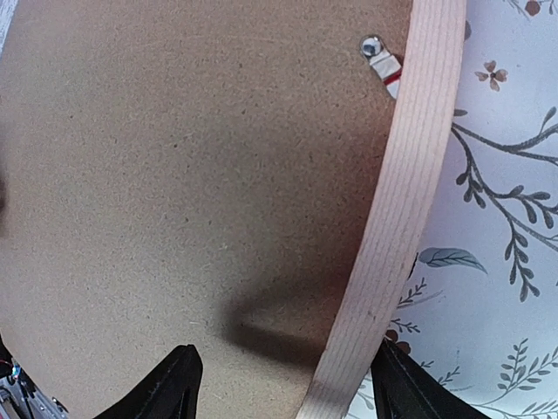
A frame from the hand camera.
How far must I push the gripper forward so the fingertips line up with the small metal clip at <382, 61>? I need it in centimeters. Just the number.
3.6
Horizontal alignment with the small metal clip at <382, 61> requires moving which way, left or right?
right
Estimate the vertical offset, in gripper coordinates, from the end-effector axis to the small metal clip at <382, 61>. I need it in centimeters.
up 9.4
